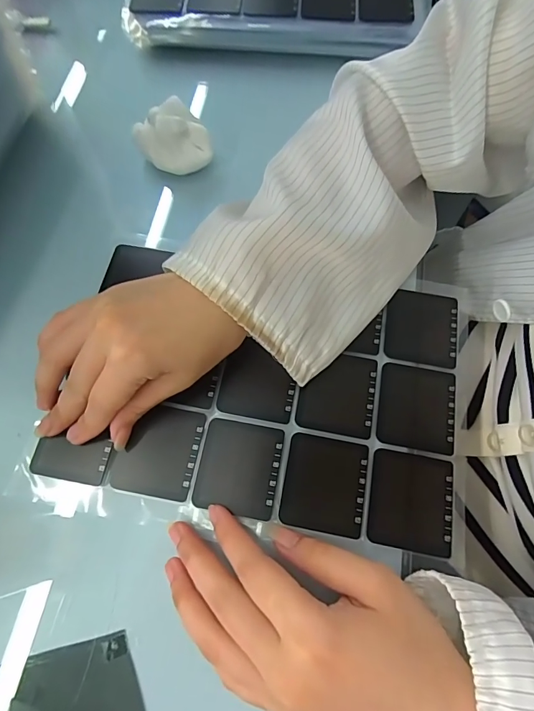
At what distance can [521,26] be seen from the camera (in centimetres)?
21.6

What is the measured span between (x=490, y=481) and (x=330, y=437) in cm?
15.5

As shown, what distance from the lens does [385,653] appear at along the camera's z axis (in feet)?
0.56

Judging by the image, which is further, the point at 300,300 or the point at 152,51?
the point at 152,51

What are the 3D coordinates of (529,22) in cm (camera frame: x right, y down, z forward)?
(14.2, -18.0, 21.1)

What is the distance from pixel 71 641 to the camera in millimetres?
219

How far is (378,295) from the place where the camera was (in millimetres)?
263

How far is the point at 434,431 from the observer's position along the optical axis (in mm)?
253

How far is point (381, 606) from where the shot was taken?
0.18 metres

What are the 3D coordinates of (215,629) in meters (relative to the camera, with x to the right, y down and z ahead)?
(-0.025, 0.134, 0.191)

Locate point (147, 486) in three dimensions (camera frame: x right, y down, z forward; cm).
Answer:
(-7.4, 8.2, 24.2)

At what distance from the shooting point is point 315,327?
24.4cm

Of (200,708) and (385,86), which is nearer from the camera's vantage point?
(200,708)

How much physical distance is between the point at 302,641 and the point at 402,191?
11.31 inches

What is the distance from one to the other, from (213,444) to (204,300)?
0.09 m

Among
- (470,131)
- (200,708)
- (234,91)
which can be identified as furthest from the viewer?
(234,91)

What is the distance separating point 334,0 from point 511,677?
649 millimetres

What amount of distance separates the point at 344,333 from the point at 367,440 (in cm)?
7.1

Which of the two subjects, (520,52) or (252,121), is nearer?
(520,52)

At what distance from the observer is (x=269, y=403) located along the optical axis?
262 mm

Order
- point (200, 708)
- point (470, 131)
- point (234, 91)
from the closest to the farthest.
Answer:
point (200, 708) → point (470, 131) → point (234, 91)

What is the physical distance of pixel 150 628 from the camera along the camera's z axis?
8.83 inches

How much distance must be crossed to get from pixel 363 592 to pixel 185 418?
142 mm
